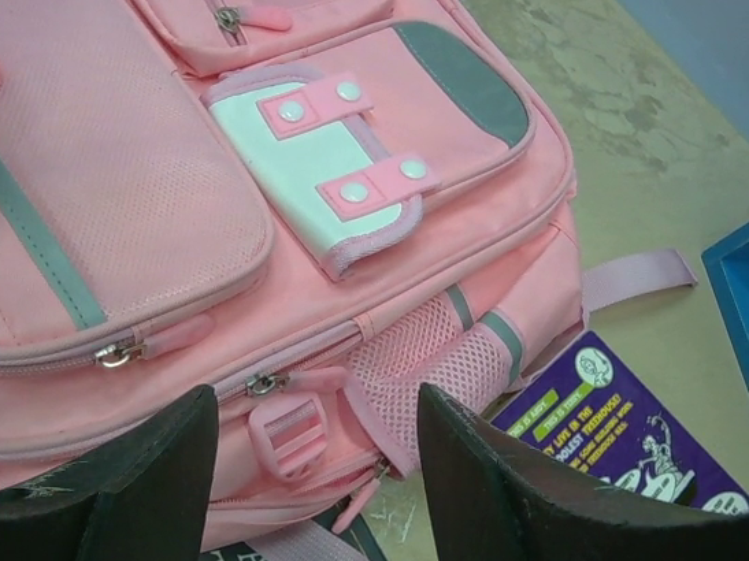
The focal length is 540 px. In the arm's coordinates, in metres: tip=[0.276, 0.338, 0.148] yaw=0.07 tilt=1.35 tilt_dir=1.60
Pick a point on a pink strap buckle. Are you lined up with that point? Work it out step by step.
Pink strap buckle: at (288, 426)
Spot straight below the gripper: (285, 459)
Gap right in the picture ≈ 0.000 m
Gap up in the picture ≈ 0.012 m
Picture right, in the arm's axes = (cos(yaw), sin(yaw)) = (cos(0.07), sin(0.07)) = (0.998, 0.070)
Picture up, in the arm's axes = (-sin(yaw), cos(yaw)) = (-0.070, 0.998)
Move = gap right × picture right + gap up × picture up = 0.000 × (0.998, 0.070) + 0.012 × (-0.070, 0.998) = (-0.001, 0.012) m
Target = tip + move = (0.276, 0.338) + (-0.001, 0.012) = (0.275, 0.350) m
Distance to move = √((-0.001)² + 0.012²) = 0.012 m
Lined up (within 0.02 m)? 0.012 < 0.02, so yes
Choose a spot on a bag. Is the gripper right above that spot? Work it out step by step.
Bag: at (297, 205)
Spot straight below the gripper: (285, 459)
Gap right in the picture ≈ -0.002 m
Gap up in the picture ≈ 0.100 m
Picture right, in the arm's axes = (cos(yaw), sin(yaw)) = (cos(0.07), sin(0.07)) = (0.998, 0.070)
Picture up, in the arm's axes = (-sin(yaw), cos(yaw)) = (-0.070, 0.998)
Move = gap right × picture right + gap up × picture up = -0.002 × (0.998, 0.070) + 0.100 × (-0.070, 0.998) = (-0.009, 0.100) m
Target = tip + move = (0.276, 0.338) + (-0.009, 0.100) = (0.267, 0.438) m
Distance to move = √((-0.009)² + 0.100²) = 0.100 m
Lined up (within 0.02 m)? 0.100 ≥ 0.02, so no
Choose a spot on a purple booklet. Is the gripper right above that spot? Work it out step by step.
Purple booklet: at (589, 412)
Spot straight below the gripper: (285, 459)
Gap right in the picture ≈ 0.167 m
Gap up in the picture ≈ 0.040 m
Picture right, in the arm's axes = (cos(yaw), sin(yaw)) = (cos(0.07), sin(0.07)) = (0.998, 0.070)
Picture up, in the arm's axes = (-sin(yaw), cos(yaw)) = (-0.070, 0.998)
Move = gap right × picture right + gap up × picture up = 0.167 × (0.998, 0.070) + 0.040 × (-0.070, 0.998) = (0.164, 0.052) m
Target = tip + move = (0.276, 0.338) + (0.164, 0.052) = (0.440, 0.390) m
Distance to move = √(0.164² + 0.052²) = 0.172 m
Lined up (within 0.02 m)? 0.172 ≥ 0.02, so no
